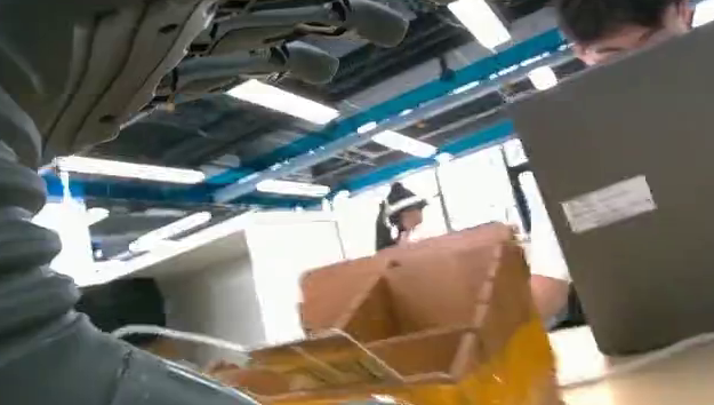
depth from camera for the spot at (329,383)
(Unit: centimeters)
I'd say 23.4 cm.
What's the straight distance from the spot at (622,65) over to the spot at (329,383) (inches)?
roughly 11.7 in
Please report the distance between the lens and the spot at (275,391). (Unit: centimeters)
Roughly 25.1 cm.
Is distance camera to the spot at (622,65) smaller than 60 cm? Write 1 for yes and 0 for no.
1
